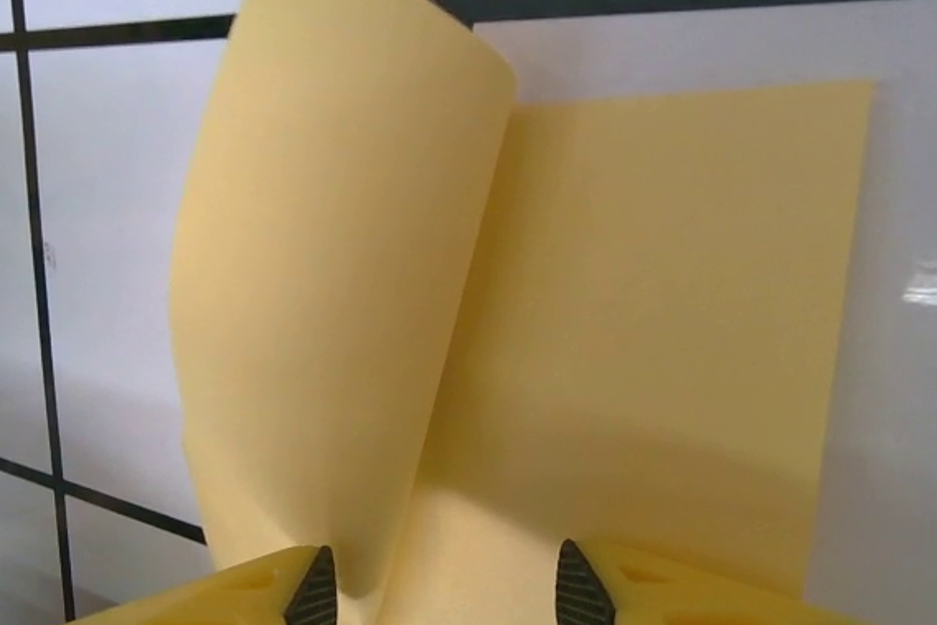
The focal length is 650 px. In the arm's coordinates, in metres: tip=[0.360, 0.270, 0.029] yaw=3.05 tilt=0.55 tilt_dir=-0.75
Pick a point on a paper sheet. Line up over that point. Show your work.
Paper sheet: pixel (337, 190)
Where the gripper would land: (486, 535)
Offset right in the picture ≈ -0.014 m
Offset up in the picture ≈ 0.055 m
Picture right, in the arm's axes = (cos(yaw), sin(yaw)) = (cos(3.05), sin(3.05)) = (-0.996, 0.091)
Picture up, in the arm's axes = (-sin(yaw), cos(yaw)) = (-0.091, -0.996)
Move = offset right × picture right + offset up × picture up = -0.014 × (-0.996, 0.091) + 0.055 × (-0.091, -0.996) = (0.009, -0.056) m
Target = tip + move = (0.360, 0.270) + (0.009, -0.056) = (0.369, 0.214) m
Length of the move = √(0.009² + (-0.056)²) = 0.057 m
Lined up to begin with (within 0.02 m)? 0.057 ≥ 0.02, so no
